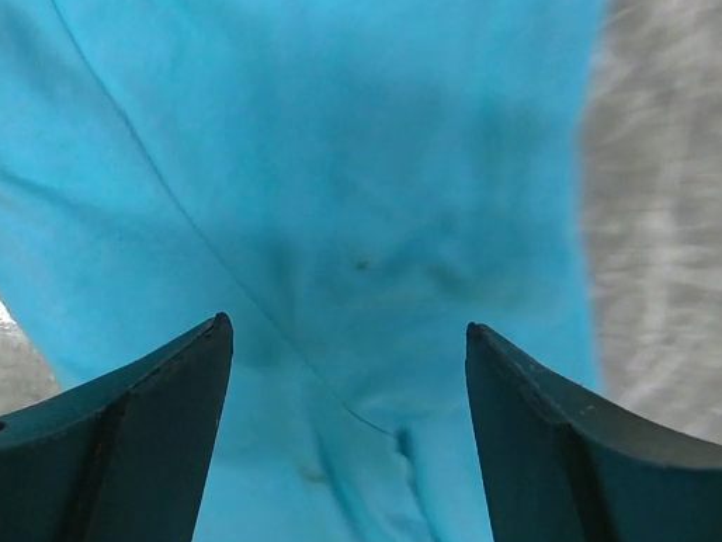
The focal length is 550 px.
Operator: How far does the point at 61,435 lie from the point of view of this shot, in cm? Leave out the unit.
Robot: 7.2
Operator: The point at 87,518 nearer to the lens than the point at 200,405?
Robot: yes
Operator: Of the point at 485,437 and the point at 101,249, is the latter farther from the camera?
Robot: yes
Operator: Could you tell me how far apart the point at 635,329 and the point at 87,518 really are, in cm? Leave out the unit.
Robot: 22.9
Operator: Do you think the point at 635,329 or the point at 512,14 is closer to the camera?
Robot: point at 512,14
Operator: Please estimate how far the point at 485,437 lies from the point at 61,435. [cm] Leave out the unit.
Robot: 8.8
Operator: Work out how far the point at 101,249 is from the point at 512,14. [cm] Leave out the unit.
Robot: 15.6
